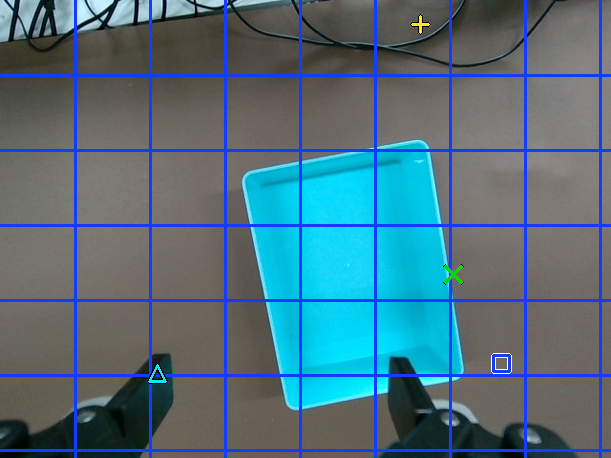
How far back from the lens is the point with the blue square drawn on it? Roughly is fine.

It's 23 inches away.

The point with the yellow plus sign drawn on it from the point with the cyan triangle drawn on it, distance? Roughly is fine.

Around 24 inches, point to point.

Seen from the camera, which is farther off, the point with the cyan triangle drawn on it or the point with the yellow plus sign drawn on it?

Probably the point with the yellow plus sign drawn on it.

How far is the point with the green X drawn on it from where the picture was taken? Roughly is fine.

Somewhere near 23 inches.

